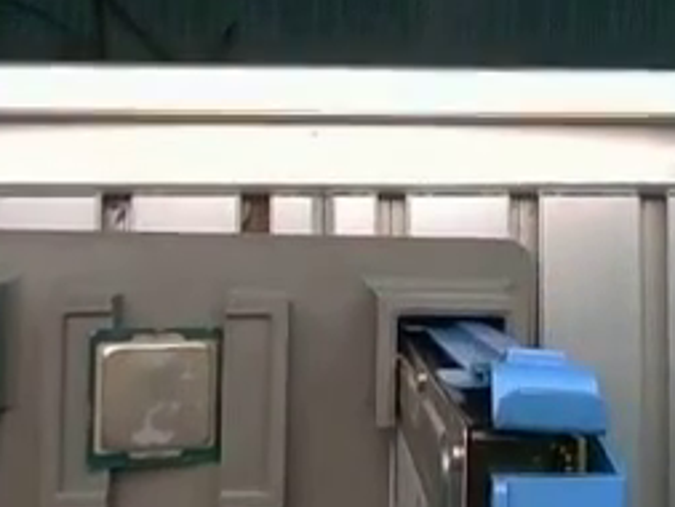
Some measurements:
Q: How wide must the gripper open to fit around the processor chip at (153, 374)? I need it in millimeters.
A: 32 millimeters.
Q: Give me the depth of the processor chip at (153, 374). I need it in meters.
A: 0.287 meters.
